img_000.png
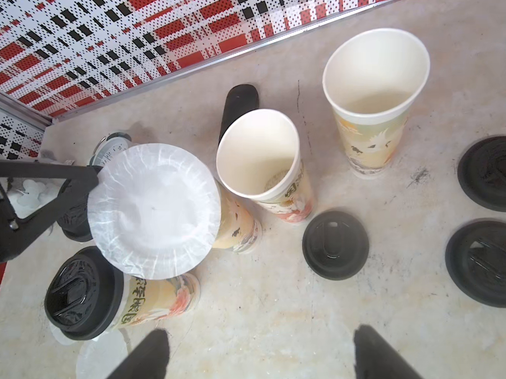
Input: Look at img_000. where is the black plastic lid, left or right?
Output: right
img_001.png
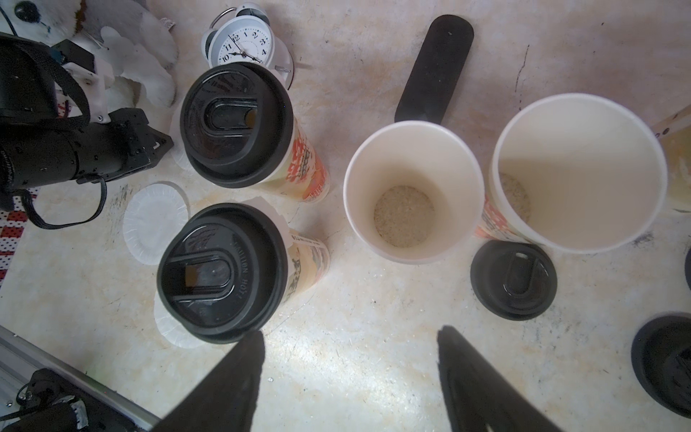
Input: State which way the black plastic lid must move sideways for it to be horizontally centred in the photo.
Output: right
